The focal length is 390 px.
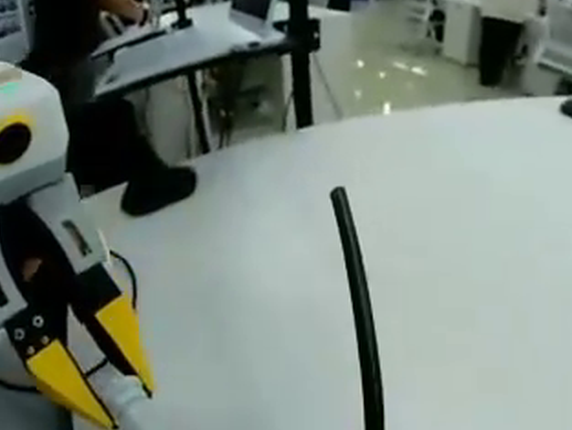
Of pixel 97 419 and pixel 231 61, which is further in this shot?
pixel 231 61

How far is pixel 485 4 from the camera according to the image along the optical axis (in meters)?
2.710

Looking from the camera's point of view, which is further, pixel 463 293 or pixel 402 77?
pixel 402 77

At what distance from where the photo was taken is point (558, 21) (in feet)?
6.732

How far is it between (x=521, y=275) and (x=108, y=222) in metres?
0.468

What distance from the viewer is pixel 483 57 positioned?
3025mm

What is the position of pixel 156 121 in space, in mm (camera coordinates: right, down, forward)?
(-601, -434, 1671)

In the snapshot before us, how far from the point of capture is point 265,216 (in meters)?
0.420

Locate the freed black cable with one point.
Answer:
[357, 311]

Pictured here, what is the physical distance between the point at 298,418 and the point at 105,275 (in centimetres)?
15.4

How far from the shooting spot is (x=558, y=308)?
0.275 metres

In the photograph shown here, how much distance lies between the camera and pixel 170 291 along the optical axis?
344 millimetres

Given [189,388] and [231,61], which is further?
[231,61]

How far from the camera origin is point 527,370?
233 millimetres

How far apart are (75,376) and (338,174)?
388 mm

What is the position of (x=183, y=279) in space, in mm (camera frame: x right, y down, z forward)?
(-99, 58, 356)

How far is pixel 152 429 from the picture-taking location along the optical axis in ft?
0.475

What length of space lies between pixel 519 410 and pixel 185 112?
176.0 centimetres
